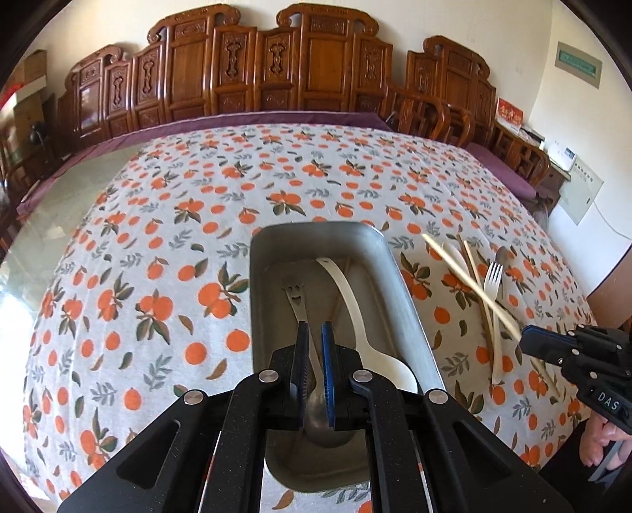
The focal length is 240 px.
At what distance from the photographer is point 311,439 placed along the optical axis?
0.499 feet

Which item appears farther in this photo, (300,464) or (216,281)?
(216,281)

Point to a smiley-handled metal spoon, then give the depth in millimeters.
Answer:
(295,295), 234 millimeters

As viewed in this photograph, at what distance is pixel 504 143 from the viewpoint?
104.1 centimetres

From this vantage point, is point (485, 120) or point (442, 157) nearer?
point (442, 157)

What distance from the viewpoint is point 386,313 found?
0.23 m

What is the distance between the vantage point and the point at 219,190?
1.119 ft

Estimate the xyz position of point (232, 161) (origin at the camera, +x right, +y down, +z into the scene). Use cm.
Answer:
(-15.5, -20.1, 40.4)

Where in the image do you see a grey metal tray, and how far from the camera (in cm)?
[386, 289], 22.3 cm

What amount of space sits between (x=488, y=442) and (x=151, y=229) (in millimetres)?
378

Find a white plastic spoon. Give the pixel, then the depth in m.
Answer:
(355, 316), 0.204 m

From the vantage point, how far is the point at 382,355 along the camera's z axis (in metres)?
0.19

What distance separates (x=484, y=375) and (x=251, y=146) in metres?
0.55

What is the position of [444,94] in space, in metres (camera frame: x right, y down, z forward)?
(0.763, -1.034, 1.009)

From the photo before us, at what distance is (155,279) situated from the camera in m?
0.23

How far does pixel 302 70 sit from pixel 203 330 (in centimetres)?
126.4

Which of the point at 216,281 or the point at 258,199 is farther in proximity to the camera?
the point at 258,199

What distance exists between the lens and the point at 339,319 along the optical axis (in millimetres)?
221

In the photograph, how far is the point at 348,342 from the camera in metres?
0.21

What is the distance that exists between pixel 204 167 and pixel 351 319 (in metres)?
0.38
